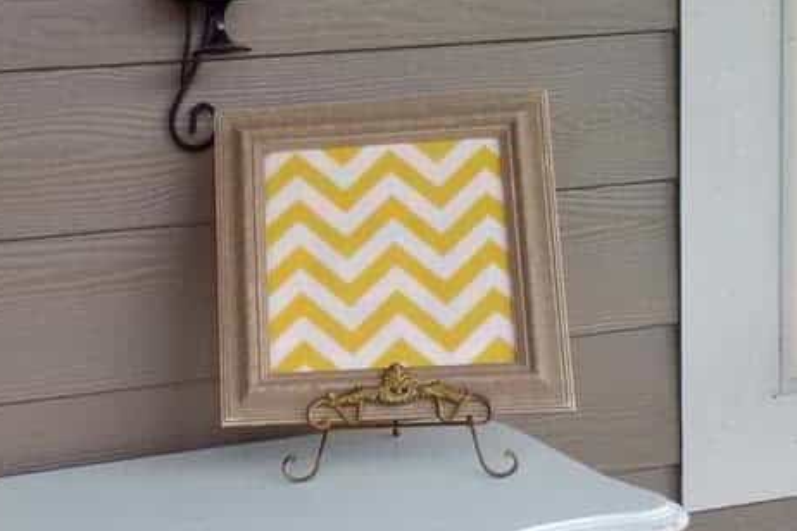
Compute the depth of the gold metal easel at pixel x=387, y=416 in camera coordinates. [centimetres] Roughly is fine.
Roughly 234cm.
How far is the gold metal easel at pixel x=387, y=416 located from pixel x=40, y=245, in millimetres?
Close to 395mm.
